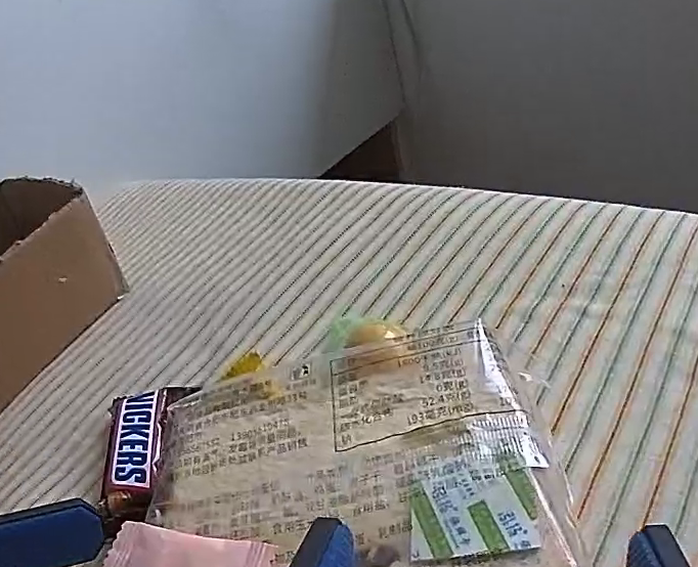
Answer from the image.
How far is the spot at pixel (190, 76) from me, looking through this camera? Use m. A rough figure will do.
0.56 m.
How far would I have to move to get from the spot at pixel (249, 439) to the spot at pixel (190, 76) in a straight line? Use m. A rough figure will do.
0.48 m.
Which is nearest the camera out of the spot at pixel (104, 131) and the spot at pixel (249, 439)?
The spot at pixel (249, 439).
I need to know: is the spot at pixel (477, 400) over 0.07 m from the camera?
Yes.
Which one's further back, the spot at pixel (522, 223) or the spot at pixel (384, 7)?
The spot at pixel (384, 7).
